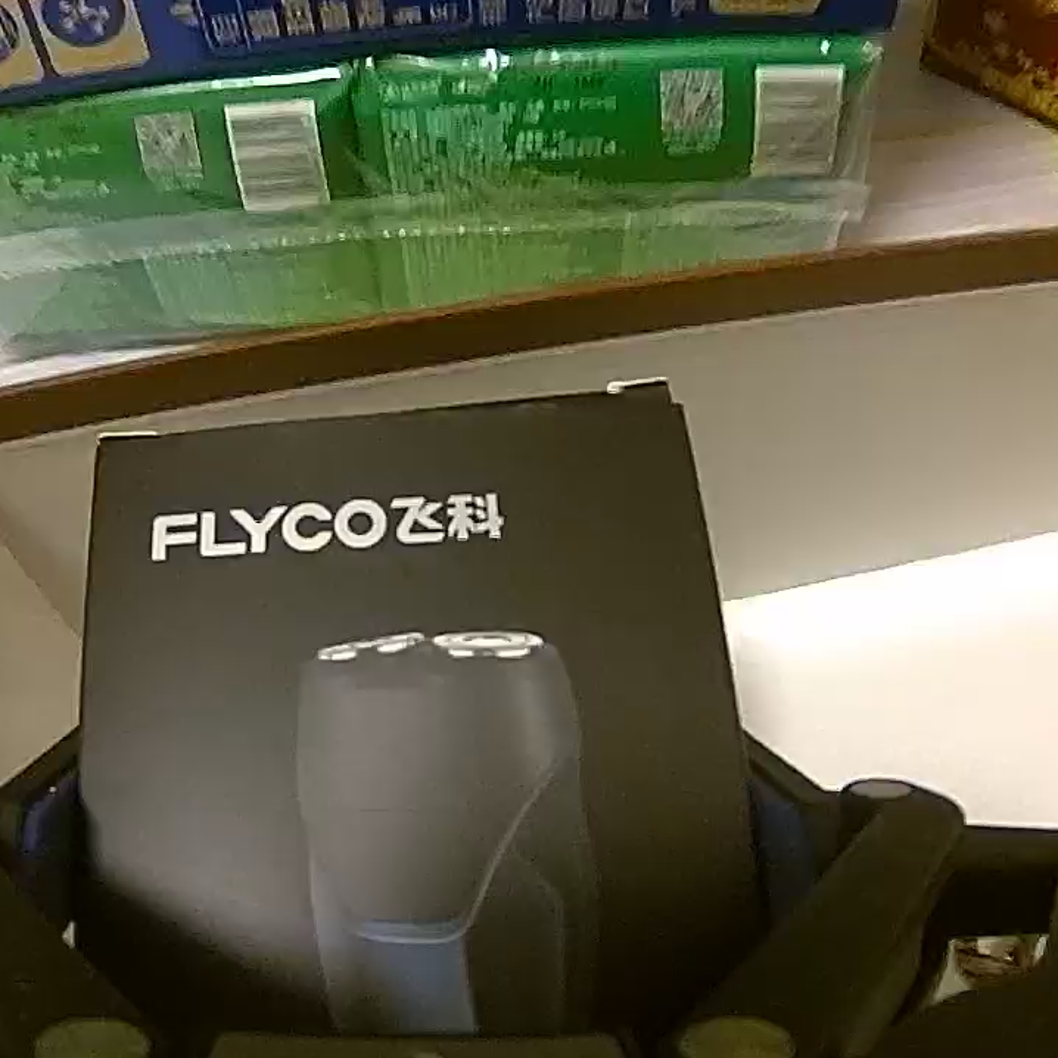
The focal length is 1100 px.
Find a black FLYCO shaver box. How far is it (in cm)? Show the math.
Pixel: (416, 762)
Edges: (81, 761), (733, 697)
Apparent size = sqrt((733 - 81)**2 + (761 - 697)**2) = 655 px
Real size ~ 7.5 cm
Depth = focal length * real size / apparent size = 1100 * 7.5 / 655 = 12.6 cm
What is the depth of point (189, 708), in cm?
12.1
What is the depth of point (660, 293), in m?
0.18
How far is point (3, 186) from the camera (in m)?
0.28
